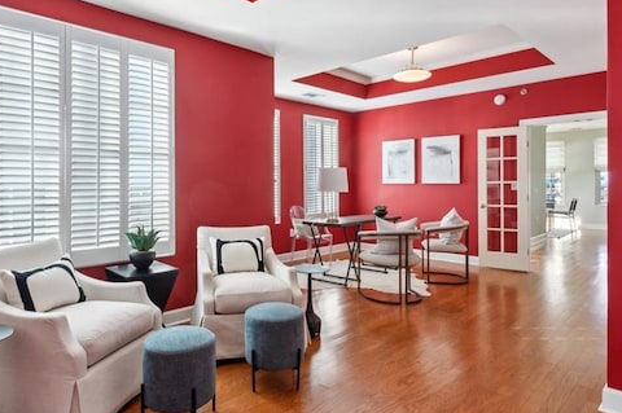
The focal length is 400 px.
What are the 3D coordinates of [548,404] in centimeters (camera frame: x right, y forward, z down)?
(135, 253, 113)

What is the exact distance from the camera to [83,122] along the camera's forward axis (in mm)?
2965

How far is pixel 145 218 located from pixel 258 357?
1.64m

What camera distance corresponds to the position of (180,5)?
308 centimetres

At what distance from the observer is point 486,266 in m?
6.39

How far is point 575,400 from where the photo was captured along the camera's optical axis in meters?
2.58

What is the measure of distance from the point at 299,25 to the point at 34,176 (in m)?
2.53

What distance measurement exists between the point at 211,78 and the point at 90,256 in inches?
80.2

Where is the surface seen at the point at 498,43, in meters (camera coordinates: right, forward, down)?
(2.32, 5.15, -2.06)

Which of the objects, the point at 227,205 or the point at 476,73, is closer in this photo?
the point at 227,205

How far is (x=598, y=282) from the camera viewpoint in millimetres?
5466

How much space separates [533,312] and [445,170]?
3.08m

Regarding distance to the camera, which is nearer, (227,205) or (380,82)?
(227,205)

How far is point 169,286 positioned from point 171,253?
60cm

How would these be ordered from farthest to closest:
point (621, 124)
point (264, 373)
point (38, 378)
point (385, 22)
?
point (385, 22)
point (264, 373)
point (621, 124)
point (38, 378)

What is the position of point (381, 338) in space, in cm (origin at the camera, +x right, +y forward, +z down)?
(56, 343, 108)

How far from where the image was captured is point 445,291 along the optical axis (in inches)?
195

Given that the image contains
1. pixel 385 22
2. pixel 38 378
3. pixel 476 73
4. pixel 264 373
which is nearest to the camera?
pixel 38 378

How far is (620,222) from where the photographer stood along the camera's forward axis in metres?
2.40

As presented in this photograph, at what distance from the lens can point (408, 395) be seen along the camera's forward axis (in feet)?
8.36

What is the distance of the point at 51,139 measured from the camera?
2796 millimetres

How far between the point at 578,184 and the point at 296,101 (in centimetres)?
905

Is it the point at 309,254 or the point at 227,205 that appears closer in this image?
the point at 227,205
